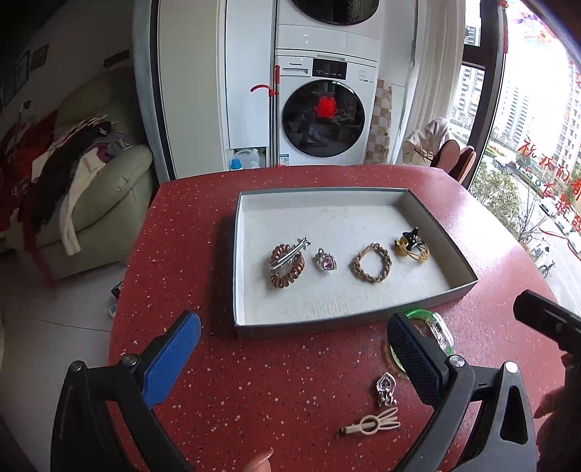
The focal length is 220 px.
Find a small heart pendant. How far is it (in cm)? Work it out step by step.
Location: (326, 260)
Opposite edges: (315, 254), (336, 268)
Apparent size = √((336 - 315)² + (268 - 254)²) = 25 px
Physical size ≈ 3.0 cm
Distance = focal length · physical size / apparent size = 220 · 3.0 / 25 = 26.4 cm
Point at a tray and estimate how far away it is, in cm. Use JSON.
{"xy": [320, 327], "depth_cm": 19.3}
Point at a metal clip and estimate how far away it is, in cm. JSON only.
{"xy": [287, 256], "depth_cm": 24.7}
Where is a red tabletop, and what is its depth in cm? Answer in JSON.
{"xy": [276, 392], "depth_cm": 16.6}
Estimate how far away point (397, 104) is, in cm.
121.3
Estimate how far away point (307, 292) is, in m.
0.238
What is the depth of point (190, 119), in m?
0.783
